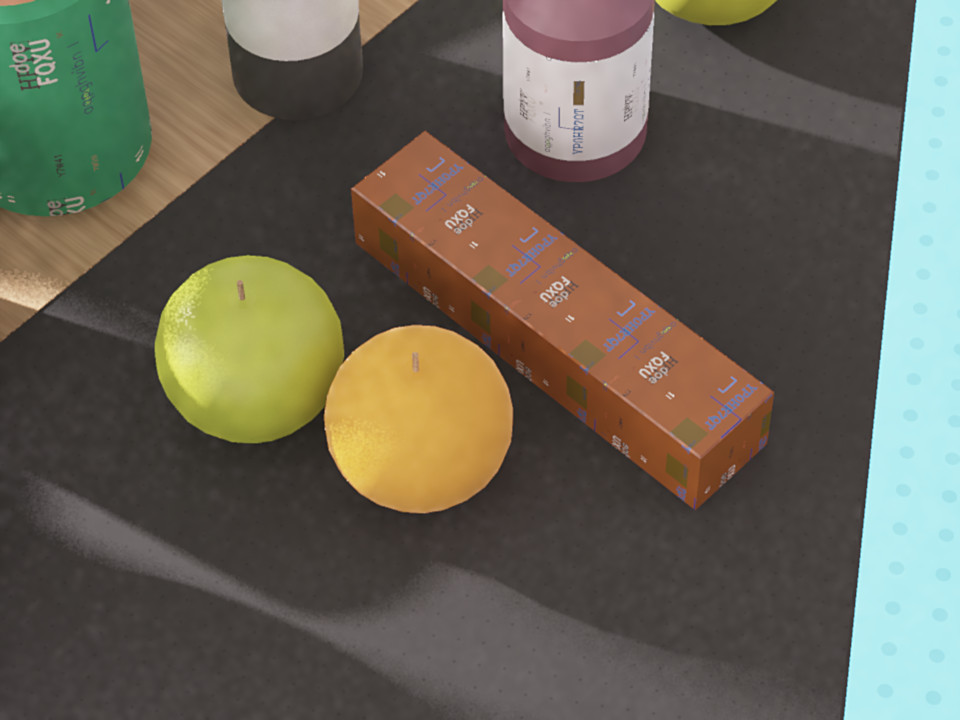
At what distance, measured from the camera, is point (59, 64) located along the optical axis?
1.064 m

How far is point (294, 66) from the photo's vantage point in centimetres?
114.7

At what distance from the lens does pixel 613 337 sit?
3.467 feet

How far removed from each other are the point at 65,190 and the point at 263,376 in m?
0.159

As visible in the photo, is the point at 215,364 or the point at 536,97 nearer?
the point at 215,364

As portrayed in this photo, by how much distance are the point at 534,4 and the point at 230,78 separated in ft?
0.580

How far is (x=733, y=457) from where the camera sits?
1.051 meters

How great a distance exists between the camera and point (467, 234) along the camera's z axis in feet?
3.570

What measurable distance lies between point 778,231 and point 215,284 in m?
0.257

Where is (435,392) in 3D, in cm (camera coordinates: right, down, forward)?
(-1.7, 1.3, 100.8)

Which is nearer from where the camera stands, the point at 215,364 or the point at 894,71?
the point at 215,364

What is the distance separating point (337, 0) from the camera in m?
1.127

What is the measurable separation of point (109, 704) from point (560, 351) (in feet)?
0.747

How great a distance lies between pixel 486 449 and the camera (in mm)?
1017

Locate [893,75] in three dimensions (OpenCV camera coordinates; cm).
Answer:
(18.8, -13.0, 118.8)

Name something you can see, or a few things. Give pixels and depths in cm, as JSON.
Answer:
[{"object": "box", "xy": [563, 319], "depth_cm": 106.2}]

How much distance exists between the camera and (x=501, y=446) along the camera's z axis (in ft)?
3.365

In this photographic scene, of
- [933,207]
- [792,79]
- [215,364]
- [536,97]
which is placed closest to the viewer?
[215,364]
